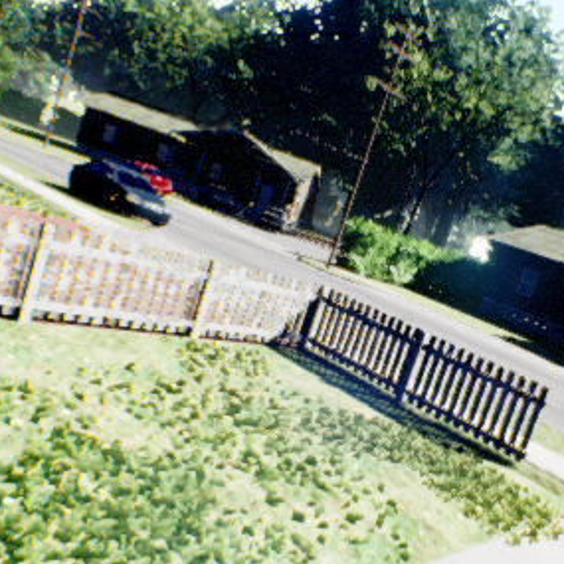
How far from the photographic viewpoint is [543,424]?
11.6 meters

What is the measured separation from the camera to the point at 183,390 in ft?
26.1

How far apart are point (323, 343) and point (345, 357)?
2.07 ft

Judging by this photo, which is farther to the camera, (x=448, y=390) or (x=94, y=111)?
(x=94, y=111)

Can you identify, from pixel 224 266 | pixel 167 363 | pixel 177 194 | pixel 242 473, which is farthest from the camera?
pixel 177 194

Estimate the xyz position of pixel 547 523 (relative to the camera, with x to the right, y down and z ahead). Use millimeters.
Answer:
(3112, 2862, 6801)

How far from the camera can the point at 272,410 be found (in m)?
8.23

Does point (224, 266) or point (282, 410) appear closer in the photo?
point (282, 410)

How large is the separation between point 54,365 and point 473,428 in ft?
18.9

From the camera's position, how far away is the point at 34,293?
891cm

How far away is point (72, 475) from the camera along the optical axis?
206 inches

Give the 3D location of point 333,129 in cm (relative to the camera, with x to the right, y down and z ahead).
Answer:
(605, -1589, 6895)

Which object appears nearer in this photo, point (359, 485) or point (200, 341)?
point (359, 485)

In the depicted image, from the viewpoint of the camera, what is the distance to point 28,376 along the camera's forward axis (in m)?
7.17

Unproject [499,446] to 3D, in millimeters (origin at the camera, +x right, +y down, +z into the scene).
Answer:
(3288, 2500, 8950)

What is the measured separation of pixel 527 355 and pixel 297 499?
19430 millimetres

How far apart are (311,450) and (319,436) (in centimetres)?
53

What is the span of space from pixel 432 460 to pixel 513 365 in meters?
12.8

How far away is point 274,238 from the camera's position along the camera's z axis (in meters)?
41.4

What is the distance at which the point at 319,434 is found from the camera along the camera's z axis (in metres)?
7.74

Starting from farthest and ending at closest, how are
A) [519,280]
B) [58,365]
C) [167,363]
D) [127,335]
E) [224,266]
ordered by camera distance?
[519,280] > [224,266] > [127,335] > [167,363] > [58,365]

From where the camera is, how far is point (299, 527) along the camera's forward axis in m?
5.39

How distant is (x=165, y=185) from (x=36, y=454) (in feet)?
119
